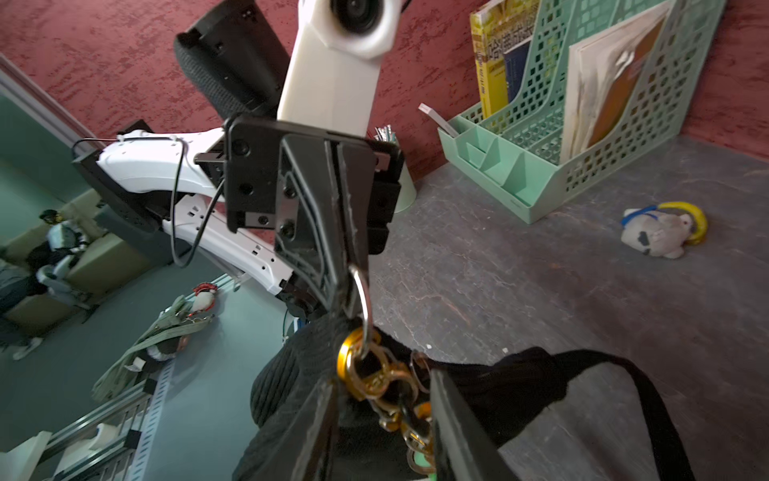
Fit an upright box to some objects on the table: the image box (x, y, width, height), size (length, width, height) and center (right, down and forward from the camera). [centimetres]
- small white plush toy: [621, 202, 86, 57]; [8.7, 5.8, 5.9]; [39.4, -0.6, 39.0] cm

